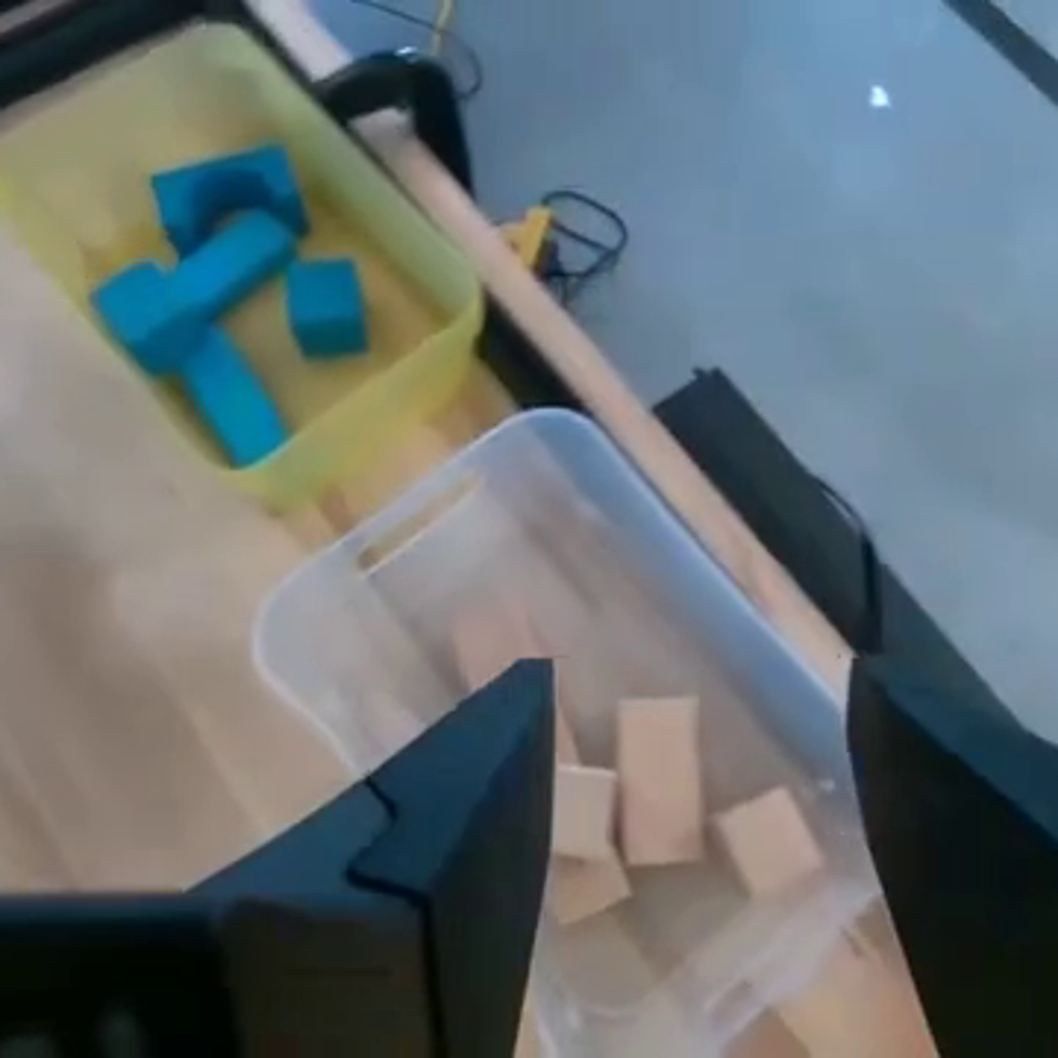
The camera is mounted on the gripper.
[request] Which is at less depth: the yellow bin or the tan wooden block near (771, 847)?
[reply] tan wooden block
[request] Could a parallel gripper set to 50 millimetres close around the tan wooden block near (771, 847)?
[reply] yes
